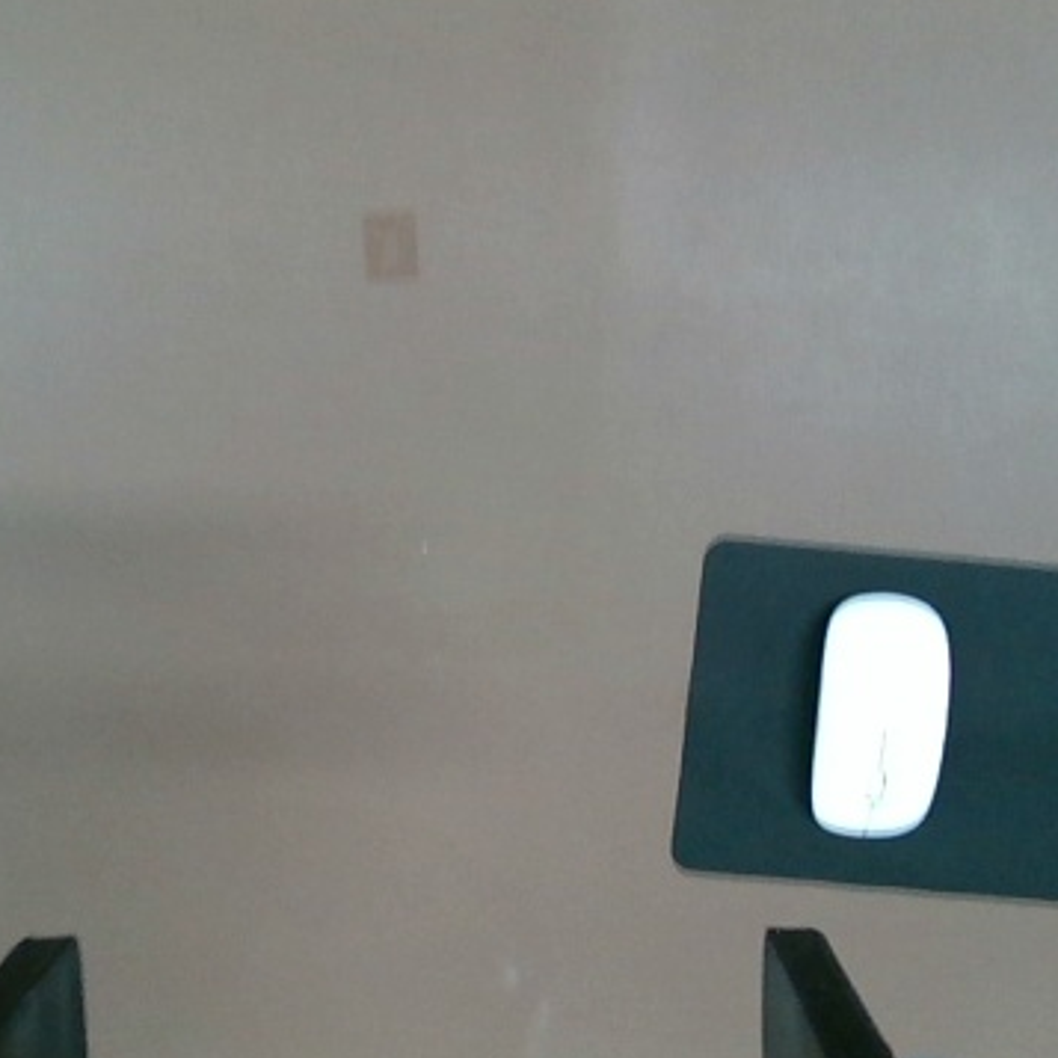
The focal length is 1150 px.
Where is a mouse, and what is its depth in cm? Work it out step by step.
Location: (878, 715)
Edges: (869, 836), (894, 595)
Size in the image = √((894 − 869)² + (836 − 595)²) = 242 px
Physical size ≈ 11.7 cm
Depth = focal length × physical size ÷ size in the image = 1150 × 11.7 ÷ 242 = 55.6 cm
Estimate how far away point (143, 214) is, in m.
0.512
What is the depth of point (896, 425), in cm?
52.3
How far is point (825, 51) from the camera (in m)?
0.500
